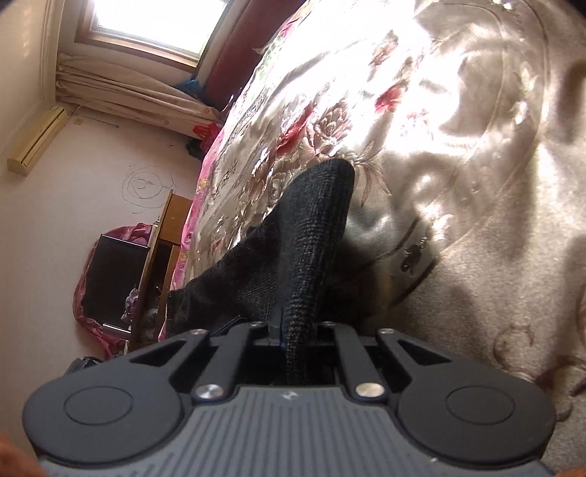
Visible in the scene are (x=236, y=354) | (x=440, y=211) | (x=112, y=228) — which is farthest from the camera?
(x=112, y=228)

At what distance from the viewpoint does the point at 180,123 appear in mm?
2290

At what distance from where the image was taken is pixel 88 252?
1708mm

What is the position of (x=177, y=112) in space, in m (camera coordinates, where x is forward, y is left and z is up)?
(2.174, 1.031, 1.245)

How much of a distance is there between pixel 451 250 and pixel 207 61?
2598 mm

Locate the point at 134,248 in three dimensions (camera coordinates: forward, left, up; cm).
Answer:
(182.1, 116.0, -1.9)

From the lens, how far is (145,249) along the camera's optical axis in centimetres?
184.9

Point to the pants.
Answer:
(303, 235)

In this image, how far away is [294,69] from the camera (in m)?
0.491

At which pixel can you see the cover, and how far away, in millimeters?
(457,146), 130 millimeters

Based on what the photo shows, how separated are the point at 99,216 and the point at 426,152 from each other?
2390 millimetres

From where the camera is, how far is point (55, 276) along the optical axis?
1484mm

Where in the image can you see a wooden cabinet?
[160, 257]

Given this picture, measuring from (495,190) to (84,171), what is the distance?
2713 millimetres

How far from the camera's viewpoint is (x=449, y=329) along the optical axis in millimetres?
110

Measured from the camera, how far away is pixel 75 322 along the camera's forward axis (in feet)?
4.800

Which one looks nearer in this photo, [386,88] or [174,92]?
[386,88]

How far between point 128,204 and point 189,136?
0.900 meters

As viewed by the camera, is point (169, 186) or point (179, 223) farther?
point (169, 186)

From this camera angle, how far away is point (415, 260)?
14.2 centimetres
